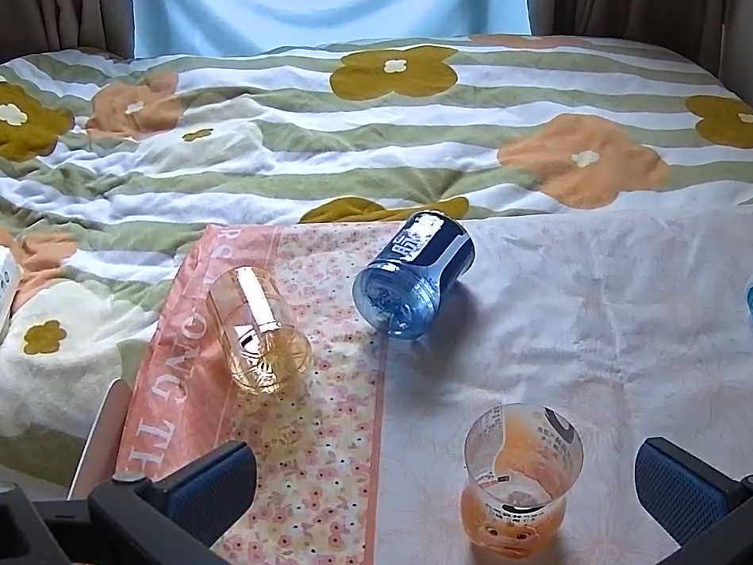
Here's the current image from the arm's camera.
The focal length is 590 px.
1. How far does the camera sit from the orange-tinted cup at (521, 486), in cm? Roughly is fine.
28 centimeters
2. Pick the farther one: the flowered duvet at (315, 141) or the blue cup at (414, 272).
the flowered duvet
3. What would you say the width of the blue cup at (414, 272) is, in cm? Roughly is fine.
6 centimeters
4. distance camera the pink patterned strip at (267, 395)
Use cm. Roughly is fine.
41 centimeters
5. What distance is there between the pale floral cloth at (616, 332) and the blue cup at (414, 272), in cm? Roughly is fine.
16 centimeters
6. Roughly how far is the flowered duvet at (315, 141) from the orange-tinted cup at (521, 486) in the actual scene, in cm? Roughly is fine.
86 centimeters
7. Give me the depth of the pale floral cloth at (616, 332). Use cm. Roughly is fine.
45 centimeters
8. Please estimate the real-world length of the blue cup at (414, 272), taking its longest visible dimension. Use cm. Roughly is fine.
10 centimeters
